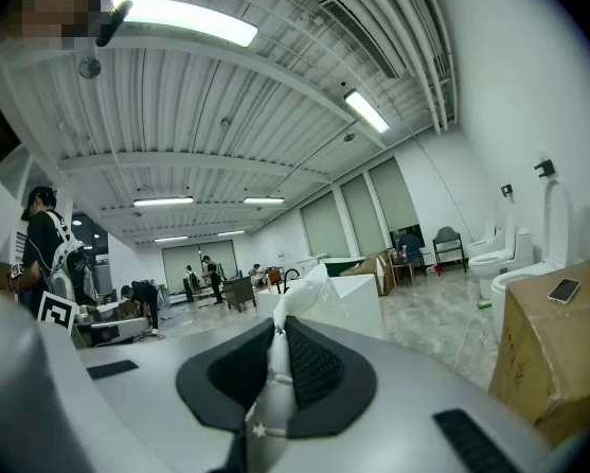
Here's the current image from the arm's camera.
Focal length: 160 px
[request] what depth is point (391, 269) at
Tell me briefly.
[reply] The distance from the camera to point (391, 269) is 2.61 meters.
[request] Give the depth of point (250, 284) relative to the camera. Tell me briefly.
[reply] Measured from the camera, point (250, 284) is 3.62 meters away.
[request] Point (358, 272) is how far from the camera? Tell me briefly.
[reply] Point (358, 272) has a depth from the camera of 2.67 meters.
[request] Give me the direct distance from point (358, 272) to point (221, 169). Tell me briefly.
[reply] Between point (358, 272) and point (221, 169), the distance is 3.27 meters.
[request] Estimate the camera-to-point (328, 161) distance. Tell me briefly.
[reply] The camera is separated from point (328, 161) by 3.73 meters.
